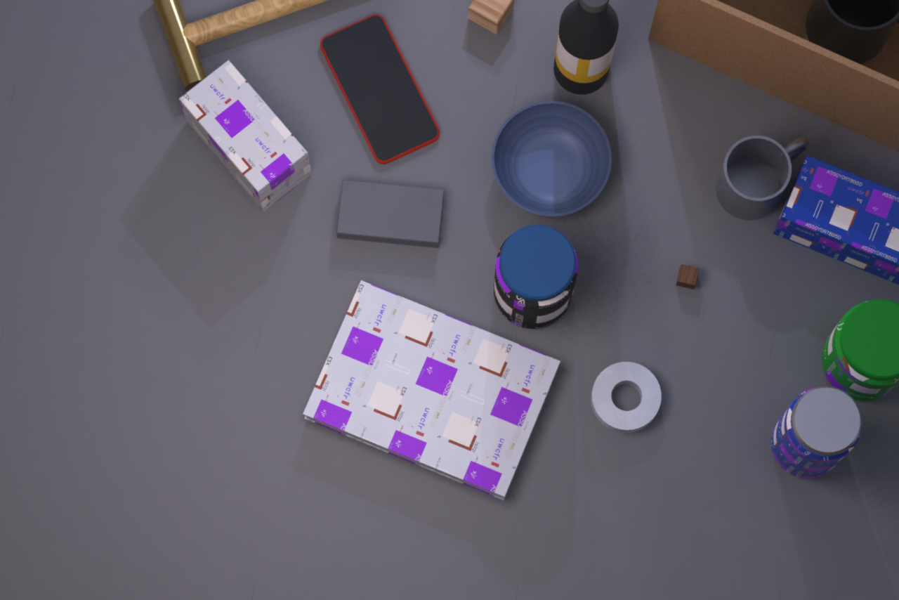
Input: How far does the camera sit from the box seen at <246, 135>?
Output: 8.1ft
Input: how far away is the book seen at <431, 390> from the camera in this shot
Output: 8.0ft
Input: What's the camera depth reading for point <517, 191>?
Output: 8.2ft
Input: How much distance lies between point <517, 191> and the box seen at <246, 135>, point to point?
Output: 1.0ft
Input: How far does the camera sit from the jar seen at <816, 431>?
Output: 7.6ft
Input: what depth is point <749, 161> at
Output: 8.3ft
